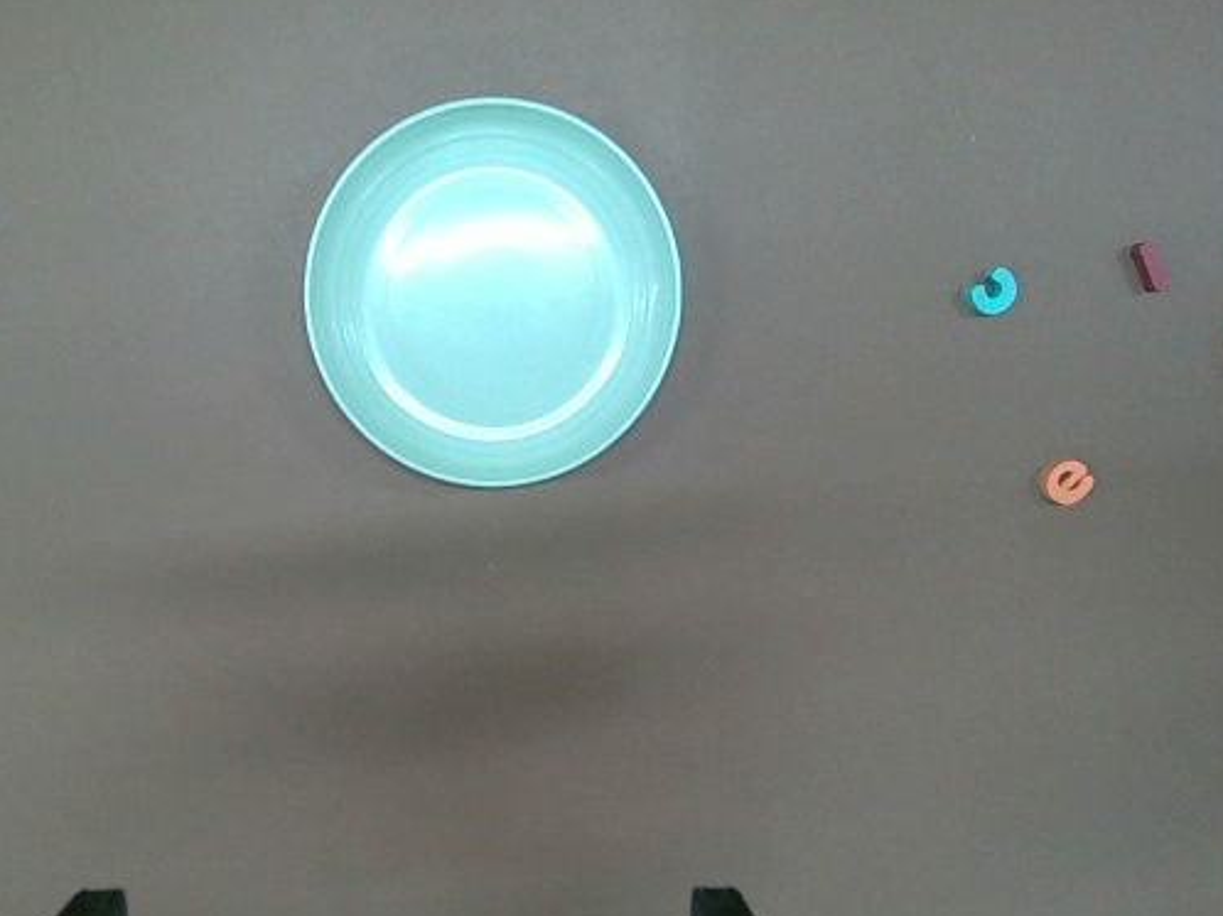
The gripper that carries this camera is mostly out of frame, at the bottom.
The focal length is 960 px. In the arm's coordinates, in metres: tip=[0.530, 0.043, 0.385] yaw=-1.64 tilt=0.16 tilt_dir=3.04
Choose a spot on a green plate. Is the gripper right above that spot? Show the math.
Green plate: pixel (492, 293)
Going straight down, the gripper lands at: (456, 488)
Error right in the picture ~ 0.022 m
Error up in the picture ~ 0.107 m
Picture right, in the arm's axes = (cos(yaw), sin(yaw)) = (cos(-1.64), sin(-1.64)) = (-0.069, -0.998)
Picture up, in the arm's axes = (-sin(yaw), cos(yaw)) = (0.998, -0.069)
Move = error right * picture right + error up * picture up = 0.022 * (-0.069, -0.998) + 0.107 * (0.998, -0.069) = (0.105, -0.029) m
New position = tip + move = (0.530, 0.043) + (0.105, -0.029) = (0.635, 0.014) m
Length of the move = sqrt(0.105**2 + (-0.029)**2) = 0.109 m
Lined up (within 0.02 m)? 0.109 >= 0.02, so no
